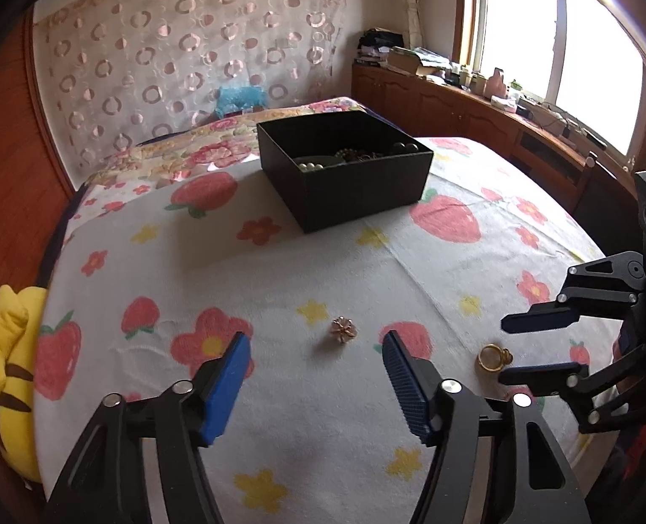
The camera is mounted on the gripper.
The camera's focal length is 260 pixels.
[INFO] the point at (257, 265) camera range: 18 centimetres
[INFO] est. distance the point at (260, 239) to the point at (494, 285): 19 centimetres
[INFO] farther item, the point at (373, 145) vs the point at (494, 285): The point at (373, 145)
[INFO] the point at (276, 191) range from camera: 25 centimetres
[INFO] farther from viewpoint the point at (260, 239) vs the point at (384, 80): The point at (384, 80)
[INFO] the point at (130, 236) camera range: 21 centimetres
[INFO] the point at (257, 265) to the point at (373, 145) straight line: 20 centimetres
